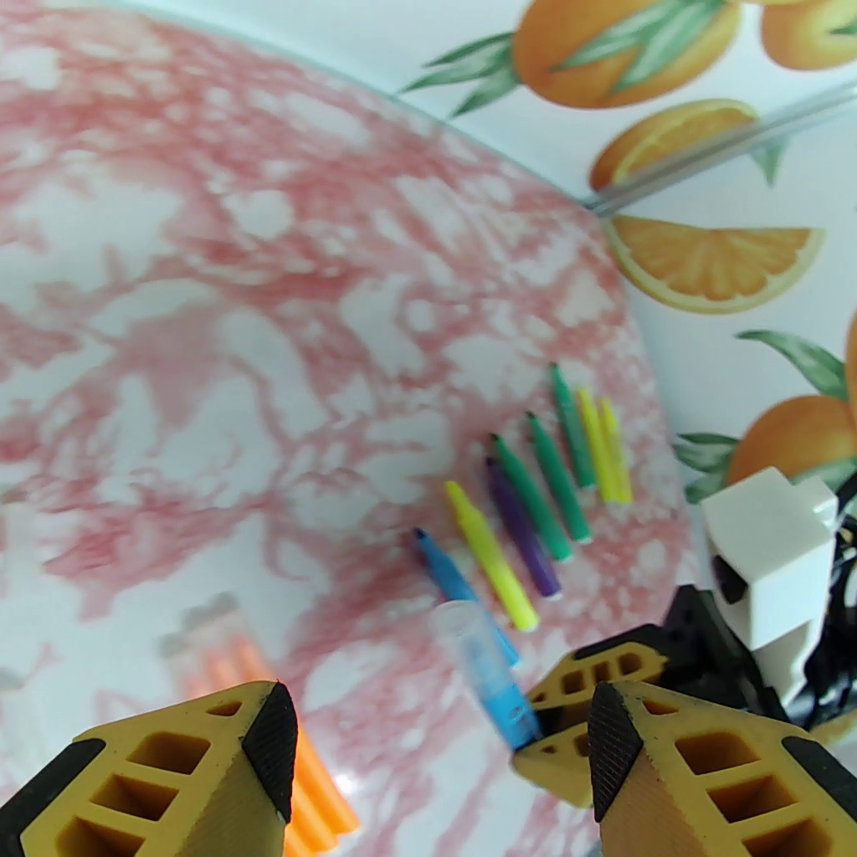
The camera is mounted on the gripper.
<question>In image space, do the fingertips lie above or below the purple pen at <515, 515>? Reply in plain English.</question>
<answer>In the image, the fingertips are below the purple pen at <515, 515>.</answer>
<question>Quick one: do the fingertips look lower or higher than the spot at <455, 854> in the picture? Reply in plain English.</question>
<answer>In the picture, the fingertips appear higher than the spot at <455, 854>.</answer>
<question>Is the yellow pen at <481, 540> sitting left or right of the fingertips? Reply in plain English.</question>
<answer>Right, no doubt.</answer>
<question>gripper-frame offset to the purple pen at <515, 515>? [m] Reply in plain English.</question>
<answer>The fingertips will meet the purple pen at <515, 515> after a gripper-frame move of 0.071 m to the right, 0.154 m down and 0.267 m forward.</answer>
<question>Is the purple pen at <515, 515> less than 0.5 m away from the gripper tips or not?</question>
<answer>Yes</answer>
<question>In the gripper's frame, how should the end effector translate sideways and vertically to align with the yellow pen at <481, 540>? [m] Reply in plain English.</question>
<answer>Shift 0.042 m to the right and 0.144 m down.</answer>
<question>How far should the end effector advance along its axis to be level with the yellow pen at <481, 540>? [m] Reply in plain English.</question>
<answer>Roughly 0.228 m ahead of the tips.</answer>
